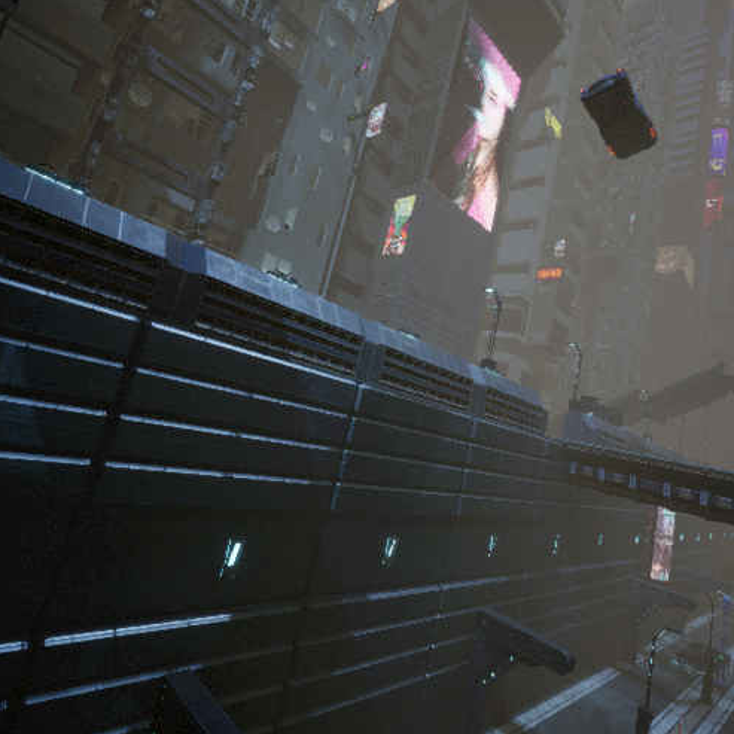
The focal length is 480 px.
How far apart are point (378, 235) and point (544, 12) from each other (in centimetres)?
2309

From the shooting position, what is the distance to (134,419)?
10.0m

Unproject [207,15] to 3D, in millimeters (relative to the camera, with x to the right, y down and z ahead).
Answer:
(-7059, -15743, 20672)

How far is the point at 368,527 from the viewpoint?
14873 mm

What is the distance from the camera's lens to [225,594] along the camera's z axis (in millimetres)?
11934

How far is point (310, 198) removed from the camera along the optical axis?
1066 inches

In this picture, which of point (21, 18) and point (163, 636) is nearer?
point (163, 636)

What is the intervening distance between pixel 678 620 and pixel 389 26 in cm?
4956

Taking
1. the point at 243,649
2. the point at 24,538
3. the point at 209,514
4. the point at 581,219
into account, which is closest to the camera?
the point at 24,538

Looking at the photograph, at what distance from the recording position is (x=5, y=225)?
8.88 meters

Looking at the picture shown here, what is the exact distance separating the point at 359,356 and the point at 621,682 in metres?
26.4

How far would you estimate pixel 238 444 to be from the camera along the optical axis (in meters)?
11.6

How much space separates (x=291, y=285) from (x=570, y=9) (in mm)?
73357

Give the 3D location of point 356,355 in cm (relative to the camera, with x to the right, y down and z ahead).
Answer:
(-26, -42, 1447)

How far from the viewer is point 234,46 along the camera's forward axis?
76.5 ft

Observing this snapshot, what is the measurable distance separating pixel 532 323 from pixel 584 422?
32.5 m

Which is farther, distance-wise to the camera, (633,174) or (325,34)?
(633,174)

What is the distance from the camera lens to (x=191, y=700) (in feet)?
33.5

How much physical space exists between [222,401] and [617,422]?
1366 inches

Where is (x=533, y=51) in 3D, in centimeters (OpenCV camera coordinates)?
(1396, -2641, 3685)

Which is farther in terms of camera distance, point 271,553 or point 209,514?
point 271,553

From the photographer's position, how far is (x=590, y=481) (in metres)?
21.9

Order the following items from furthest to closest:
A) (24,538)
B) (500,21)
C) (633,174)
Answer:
(633,174)
(500,21)
(24,538)
